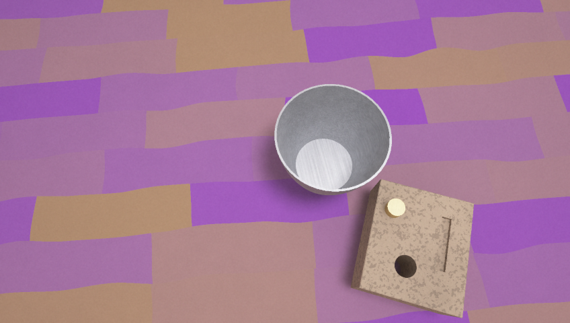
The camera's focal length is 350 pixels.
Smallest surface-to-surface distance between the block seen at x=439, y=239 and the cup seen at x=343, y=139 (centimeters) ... 1
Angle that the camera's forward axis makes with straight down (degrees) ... 20
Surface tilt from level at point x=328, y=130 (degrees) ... 72
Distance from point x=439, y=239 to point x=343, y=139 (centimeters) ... 10
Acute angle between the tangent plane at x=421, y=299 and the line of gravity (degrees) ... 90
